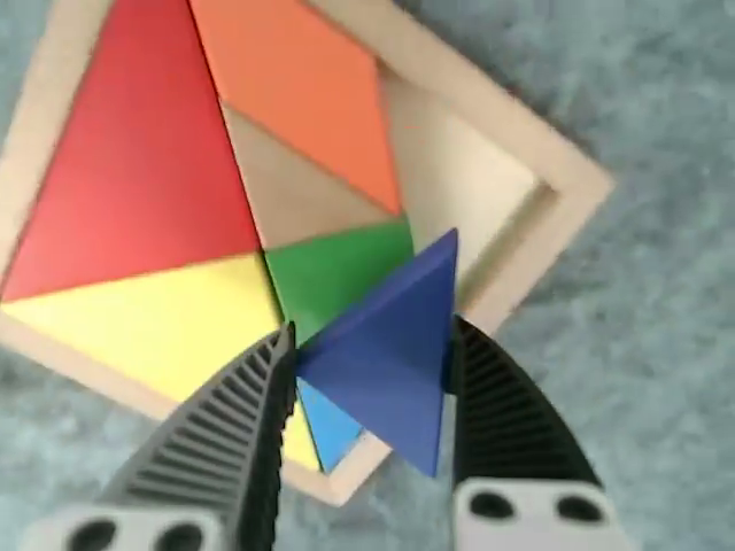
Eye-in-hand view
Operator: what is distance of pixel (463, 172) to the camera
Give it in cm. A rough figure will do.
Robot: 13 cm from the camera.
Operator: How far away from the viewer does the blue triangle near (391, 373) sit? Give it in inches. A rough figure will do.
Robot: Its depth is about 5 in.
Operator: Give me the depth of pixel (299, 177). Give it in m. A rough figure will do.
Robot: Depth: 0.12 m.
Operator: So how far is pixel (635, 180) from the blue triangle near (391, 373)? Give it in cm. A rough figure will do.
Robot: They're about 8 cm apart.
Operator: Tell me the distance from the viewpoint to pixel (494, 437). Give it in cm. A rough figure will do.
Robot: It's 9 cm away.
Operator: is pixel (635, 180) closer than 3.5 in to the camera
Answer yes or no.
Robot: No
